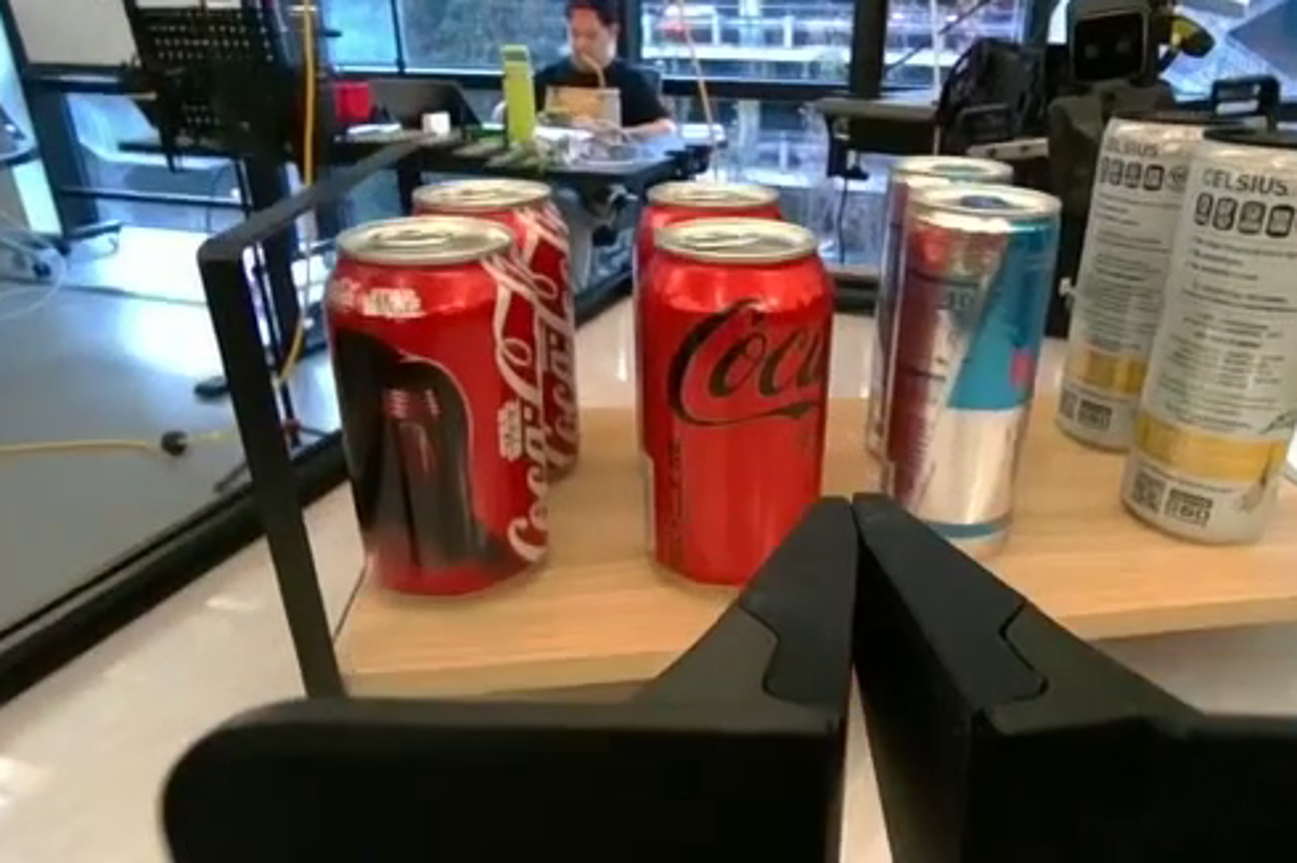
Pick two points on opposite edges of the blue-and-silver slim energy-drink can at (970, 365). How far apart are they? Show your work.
Physical size ≈ 5.0 cm
Opposite edges: (892, 354), (1034, 374)
Apparent size = √((1034 − 892)² + (374 − 354)²) = 143 px
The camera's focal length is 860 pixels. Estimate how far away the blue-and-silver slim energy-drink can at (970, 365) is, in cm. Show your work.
Distance = focal length × physical size / apparent size = 860 × 5.0 / 143 = 30.1 cm
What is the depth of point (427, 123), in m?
2.319
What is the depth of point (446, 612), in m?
0.288
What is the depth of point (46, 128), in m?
3.619
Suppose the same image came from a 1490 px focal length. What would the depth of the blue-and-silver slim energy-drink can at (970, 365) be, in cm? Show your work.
Distance = focal length × physical size / apparent size = 1490 × 5.0 / 143 = 52.1 cm
